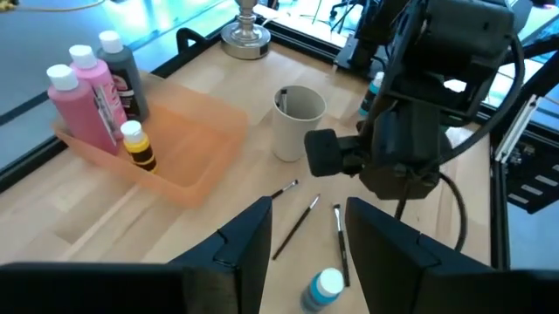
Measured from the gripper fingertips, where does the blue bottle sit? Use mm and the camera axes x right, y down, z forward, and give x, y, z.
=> (33, 120, 193)
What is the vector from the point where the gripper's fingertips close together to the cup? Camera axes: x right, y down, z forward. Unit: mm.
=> (13, -75, 317)
